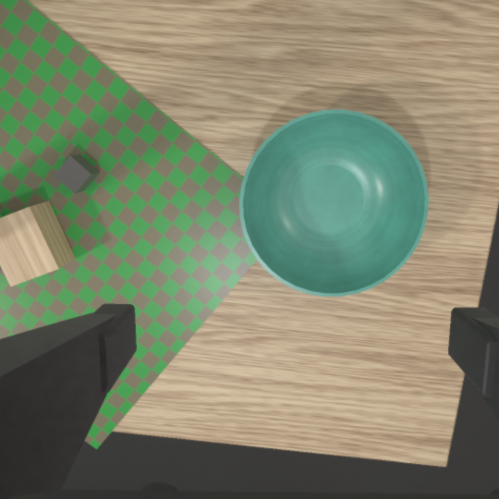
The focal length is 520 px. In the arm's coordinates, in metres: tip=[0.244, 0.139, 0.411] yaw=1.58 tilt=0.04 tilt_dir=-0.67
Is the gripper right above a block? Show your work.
Block: pixel (77, 173)
Where the gripper would land: (287, 192)
Error right in the image ~ -0.178 m
Error up in the image ~ 0.017 m
Image right, in the arm's axes = (cos(yaw), sin(yaw)) = (cos(1.58), sin(1.58)) = (-0.009, 1.000)
Image up, in the arm's axes = (-sin(yaw), cos(yaw)) = (-1.000, -0.009)
Move = error right * image right + error up * image up = -0.178 * (-0.009, 1.000) + 0.017 * (-1.000, -0.009) = (-0.015, -0.178) m
Target = tip + move = (0.244, 0.139) + (-0.015, -0.178) = (0.229, -0.039) m
Distance to move = sqrt((-0.015)**2 + (-0.178)**2) = 0.179 m
Lined up (within 0.02 m)? 0.179 >= 0.02, so no
